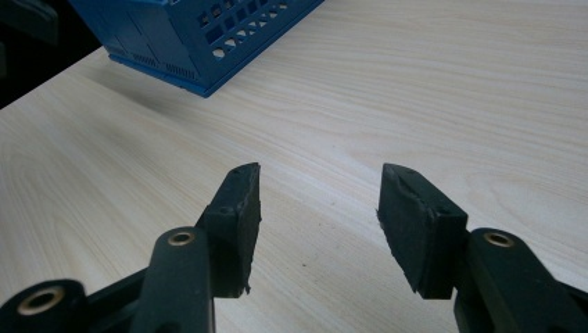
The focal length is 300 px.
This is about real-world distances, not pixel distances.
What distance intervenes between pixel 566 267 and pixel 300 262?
0.431 ft

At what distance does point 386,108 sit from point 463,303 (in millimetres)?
194

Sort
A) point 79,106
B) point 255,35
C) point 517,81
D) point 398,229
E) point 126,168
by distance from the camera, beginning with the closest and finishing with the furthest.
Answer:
point 398,229, point 517,81, point 126,168, point 255,35, point 79,106

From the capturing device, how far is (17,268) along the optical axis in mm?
226

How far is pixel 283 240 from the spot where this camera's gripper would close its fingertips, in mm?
88

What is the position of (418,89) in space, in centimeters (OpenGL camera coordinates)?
(10.2, 6.3, -24.7)

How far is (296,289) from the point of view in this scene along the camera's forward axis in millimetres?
168

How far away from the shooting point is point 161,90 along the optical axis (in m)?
0.349

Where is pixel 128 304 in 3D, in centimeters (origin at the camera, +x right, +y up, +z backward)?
(-3.6, -3.0, -6.5)

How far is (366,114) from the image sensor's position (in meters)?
0.242

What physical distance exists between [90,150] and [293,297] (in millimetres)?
264

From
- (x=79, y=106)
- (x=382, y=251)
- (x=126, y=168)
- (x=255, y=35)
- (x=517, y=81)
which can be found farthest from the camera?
(x=79, y=106)

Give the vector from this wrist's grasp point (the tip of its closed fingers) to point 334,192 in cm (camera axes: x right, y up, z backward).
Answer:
(1.9, -1.1, -9.1)

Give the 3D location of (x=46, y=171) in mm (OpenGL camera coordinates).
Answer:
(-249, -5, -301)

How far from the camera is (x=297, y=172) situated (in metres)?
0.221

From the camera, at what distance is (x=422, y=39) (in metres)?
0.290

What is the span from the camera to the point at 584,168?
0.171 meters

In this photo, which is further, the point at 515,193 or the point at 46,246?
the point at 46,246

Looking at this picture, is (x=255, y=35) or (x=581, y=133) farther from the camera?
(x=255, y=35)

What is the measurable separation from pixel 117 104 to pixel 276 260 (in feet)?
0.961

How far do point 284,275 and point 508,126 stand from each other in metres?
0.177

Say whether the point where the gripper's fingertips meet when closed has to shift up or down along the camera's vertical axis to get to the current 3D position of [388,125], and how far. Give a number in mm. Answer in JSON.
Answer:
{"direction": "up", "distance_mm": 37}

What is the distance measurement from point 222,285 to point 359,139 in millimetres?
173

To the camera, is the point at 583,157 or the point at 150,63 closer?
the point at 583,157

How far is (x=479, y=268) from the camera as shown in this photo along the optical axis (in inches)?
2.40

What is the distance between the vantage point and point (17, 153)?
0.337 m

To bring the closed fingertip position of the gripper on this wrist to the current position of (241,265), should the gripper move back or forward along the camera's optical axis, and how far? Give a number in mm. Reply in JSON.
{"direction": "back", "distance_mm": 36}
